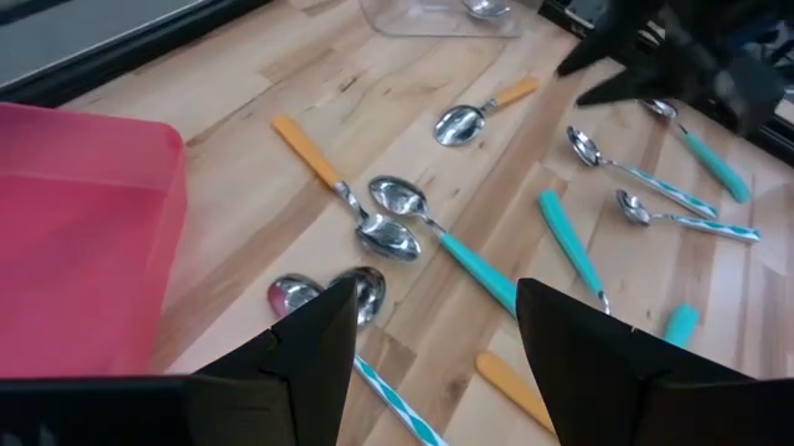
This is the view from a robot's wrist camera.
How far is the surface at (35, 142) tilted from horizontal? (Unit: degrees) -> 85 deg.
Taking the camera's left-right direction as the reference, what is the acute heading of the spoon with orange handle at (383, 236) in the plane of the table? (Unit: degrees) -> 46 deg.
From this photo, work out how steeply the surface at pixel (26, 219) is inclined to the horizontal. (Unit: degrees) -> 1 deg.
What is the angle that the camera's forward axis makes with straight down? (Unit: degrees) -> 34 deg.
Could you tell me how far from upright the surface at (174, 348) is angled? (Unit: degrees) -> 90 deg.
